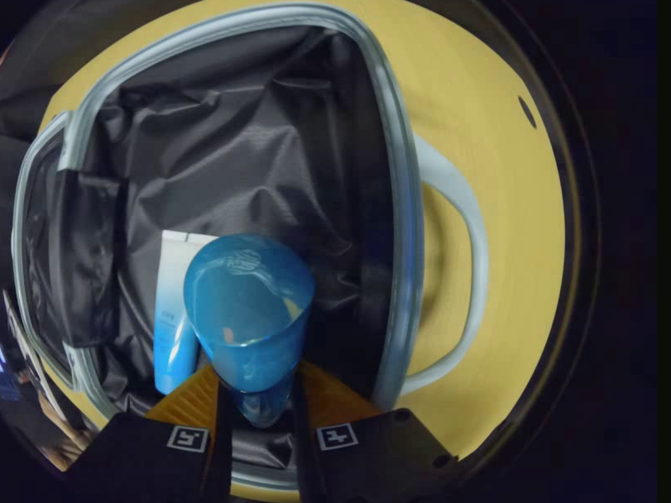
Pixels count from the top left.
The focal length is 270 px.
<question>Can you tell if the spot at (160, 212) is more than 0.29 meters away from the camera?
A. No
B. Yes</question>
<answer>A</answer>
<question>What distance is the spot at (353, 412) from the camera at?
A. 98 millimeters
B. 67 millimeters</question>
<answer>A</answer>
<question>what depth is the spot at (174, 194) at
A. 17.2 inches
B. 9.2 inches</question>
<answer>B</answer>
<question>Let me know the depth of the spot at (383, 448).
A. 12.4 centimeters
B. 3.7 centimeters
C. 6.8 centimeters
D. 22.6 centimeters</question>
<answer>C</answer>
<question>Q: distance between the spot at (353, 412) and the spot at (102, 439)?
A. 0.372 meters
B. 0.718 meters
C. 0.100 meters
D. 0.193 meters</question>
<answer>C</answer>
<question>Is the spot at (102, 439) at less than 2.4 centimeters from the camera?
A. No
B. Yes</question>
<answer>A</answer>
